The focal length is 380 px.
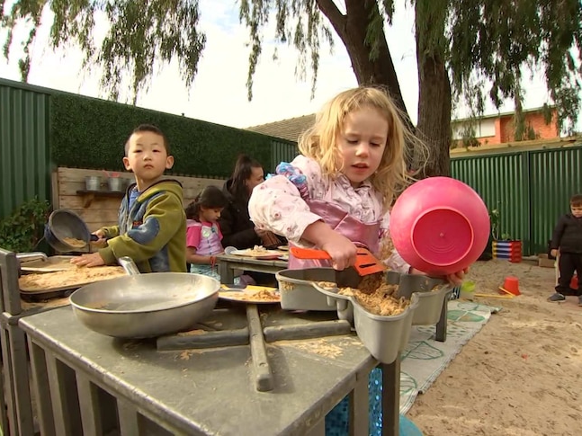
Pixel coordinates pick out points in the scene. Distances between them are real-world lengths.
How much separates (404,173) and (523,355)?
2527mm

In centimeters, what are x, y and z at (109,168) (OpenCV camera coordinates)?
(-237, -64, 487)

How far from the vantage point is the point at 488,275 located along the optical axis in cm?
657

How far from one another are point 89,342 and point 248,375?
365 mm

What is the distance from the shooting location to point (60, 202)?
4.27 metres

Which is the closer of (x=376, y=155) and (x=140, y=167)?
(x=376, y=155)

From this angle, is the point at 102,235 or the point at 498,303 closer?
the point at 102,235

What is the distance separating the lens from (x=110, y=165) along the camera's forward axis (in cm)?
487

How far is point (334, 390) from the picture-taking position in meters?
0.57

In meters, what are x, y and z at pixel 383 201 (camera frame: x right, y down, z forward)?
(0.35, -0.06, 1.41)

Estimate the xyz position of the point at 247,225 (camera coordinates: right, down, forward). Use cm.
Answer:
(-47, 8, 404)

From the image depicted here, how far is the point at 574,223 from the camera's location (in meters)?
5.20

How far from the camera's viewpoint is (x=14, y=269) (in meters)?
1.05

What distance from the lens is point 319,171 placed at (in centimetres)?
128

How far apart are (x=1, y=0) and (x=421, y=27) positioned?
496 cm

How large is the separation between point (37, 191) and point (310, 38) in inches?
188

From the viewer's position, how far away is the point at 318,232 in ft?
3.09

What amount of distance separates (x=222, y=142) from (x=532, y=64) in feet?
14.7

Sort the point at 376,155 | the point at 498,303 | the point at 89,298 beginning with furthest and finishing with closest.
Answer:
1. the point at 498,303
2. the point at 376,155
3. the point at 89,298

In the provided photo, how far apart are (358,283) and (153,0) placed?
20.3 feet

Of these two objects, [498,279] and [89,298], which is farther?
[498,279]

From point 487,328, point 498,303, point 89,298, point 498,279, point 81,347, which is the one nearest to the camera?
point 81,347

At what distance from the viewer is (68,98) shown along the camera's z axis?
4.40 meters
